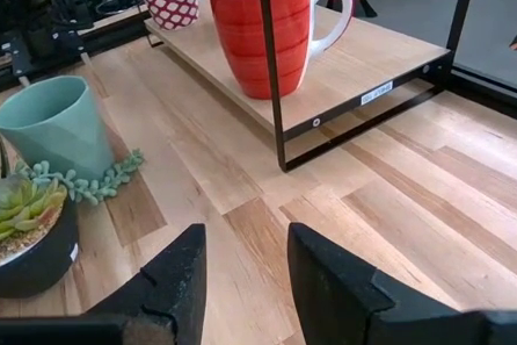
Which sideways direction, right or left, would bring the gripper nearer to the teal mug as the camera sees it?
Left
Which side edge of the frame is the teal mug closest to: left or right?
Left
